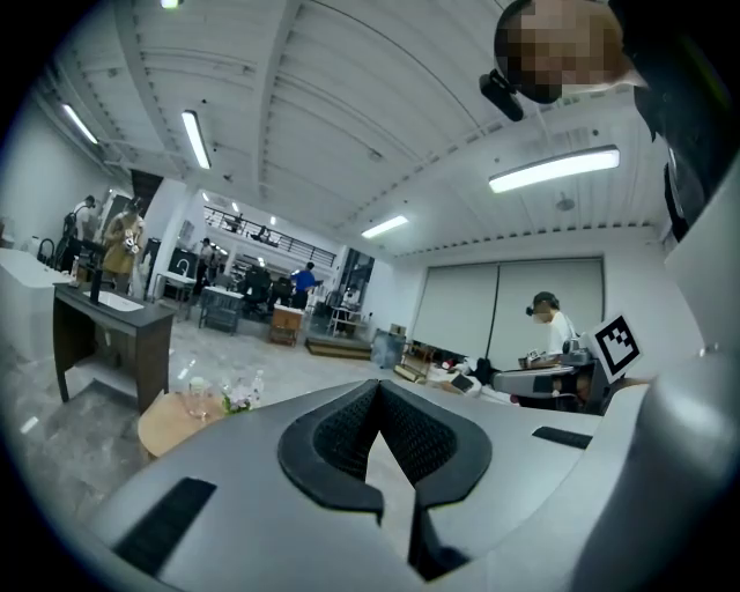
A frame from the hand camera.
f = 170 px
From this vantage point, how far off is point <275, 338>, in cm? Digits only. 318.0
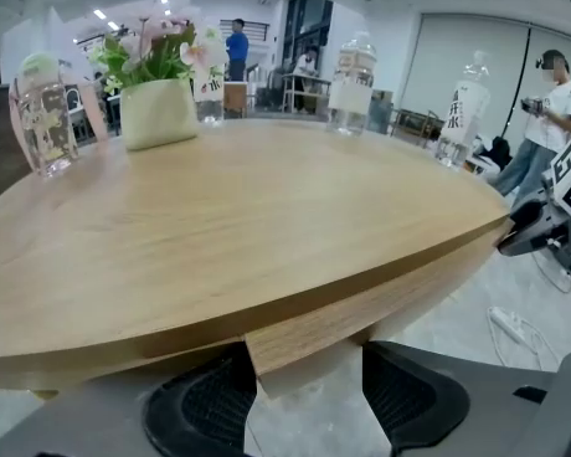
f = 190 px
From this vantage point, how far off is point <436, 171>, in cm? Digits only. 20.1
